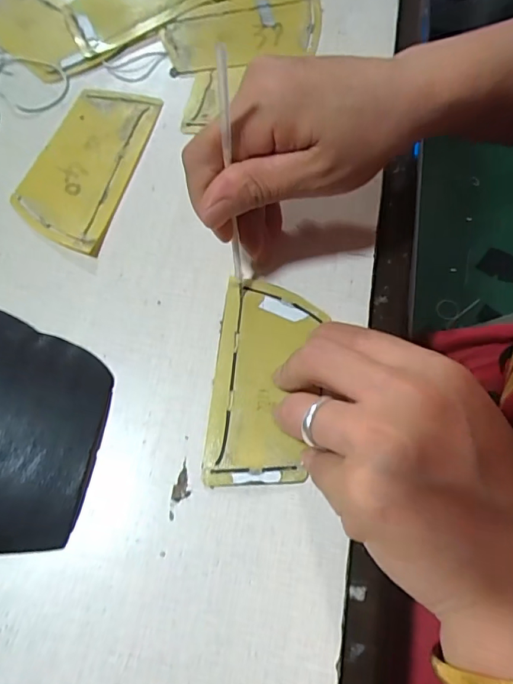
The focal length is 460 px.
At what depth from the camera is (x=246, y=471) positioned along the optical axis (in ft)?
0.77

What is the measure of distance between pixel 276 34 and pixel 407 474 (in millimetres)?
325

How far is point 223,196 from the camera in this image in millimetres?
213

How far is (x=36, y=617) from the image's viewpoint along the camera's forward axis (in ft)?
0.69

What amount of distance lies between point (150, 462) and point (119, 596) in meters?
0.06

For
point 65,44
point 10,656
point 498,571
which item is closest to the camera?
point 498,571

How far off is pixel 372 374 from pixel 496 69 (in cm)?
17.2

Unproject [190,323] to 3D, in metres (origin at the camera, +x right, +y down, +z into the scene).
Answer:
(-0.038, -0.011, 0.265)

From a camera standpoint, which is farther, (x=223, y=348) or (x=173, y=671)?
(x=223, y=348)

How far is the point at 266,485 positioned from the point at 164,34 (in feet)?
1.05

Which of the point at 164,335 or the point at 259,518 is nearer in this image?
the point at 259,518

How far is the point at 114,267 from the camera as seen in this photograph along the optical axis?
275 mm

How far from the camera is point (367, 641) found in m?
0.22

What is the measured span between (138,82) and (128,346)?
0.636 ft

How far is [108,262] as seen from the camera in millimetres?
276

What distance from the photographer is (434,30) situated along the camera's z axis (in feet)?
4.22

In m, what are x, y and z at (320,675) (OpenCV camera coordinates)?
(0.029, 0.148, 0.205)

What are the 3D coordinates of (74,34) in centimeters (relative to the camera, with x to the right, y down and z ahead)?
(-12.9, -21.9, 32.6)

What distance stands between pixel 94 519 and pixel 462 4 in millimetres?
1544

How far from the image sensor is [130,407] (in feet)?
0.81

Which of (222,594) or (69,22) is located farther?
(69,22)

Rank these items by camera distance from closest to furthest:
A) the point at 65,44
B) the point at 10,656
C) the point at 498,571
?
the point at 498,571 < the point at 10,656 < the point at 65,44

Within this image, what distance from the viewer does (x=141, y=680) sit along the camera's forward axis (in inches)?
8.04
